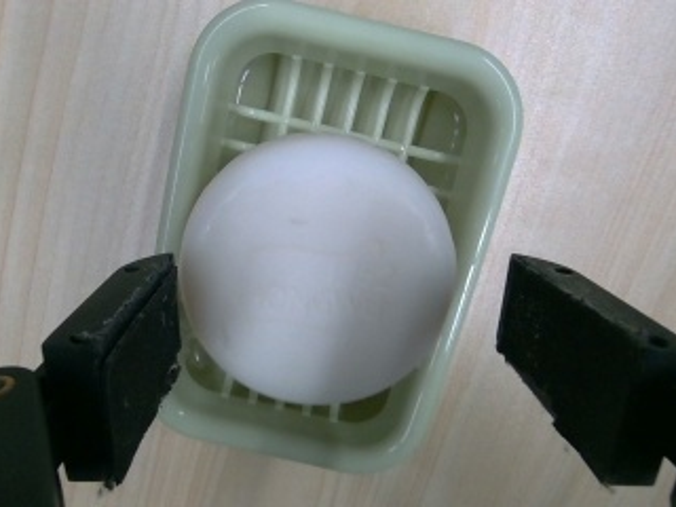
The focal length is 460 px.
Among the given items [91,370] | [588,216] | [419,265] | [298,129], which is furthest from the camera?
[588,216]

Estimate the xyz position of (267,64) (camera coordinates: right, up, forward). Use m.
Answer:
(-0.020, 0.053, 0.126)

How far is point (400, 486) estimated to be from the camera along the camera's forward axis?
175mm

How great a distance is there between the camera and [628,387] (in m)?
0.07

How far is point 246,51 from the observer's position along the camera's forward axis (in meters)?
0.12

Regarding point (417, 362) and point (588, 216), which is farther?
point (588, 216)

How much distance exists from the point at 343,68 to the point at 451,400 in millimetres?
118

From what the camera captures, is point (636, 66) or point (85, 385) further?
point (636, 66)

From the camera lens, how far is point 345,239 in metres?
0.10

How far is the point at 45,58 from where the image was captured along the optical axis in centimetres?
13.5

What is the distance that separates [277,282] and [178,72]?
8.0 centimetres

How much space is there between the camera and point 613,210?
155mm

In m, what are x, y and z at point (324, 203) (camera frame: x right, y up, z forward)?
(-0.003, 0.011, 0.100)

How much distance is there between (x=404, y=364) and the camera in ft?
0.36

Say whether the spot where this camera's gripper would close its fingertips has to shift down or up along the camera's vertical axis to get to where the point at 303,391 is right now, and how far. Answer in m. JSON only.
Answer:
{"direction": "down", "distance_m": 0.026}

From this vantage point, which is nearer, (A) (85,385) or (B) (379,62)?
(A) (85,385)

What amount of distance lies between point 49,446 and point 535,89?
0.15 metres

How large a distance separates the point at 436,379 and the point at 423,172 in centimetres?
5.9

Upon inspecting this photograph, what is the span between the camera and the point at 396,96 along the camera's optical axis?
12.9 cm

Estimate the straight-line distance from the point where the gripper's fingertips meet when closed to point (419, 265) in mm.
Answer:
21

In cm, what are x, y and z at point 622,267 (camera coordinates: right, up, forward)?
(9.4, -0.5, 15.9)

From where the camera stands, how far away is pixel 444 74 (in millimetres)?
118

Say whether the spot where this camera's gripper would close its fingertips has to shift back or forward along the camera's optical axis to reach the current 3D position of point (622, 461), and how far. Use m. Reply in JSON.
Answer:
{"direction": "back", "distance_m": 0.041}

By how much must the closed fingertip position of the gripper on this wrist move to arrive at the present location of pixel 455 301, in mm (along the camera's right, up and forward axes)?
(31, -5, 11)

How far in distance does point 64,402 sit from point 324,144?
70 millimetres

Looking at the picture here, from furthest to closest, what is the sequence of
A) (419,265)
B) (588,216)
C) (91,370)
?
(588,216) > (419,265) > (91,370)

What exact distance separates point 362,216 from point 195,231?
0.121 feet
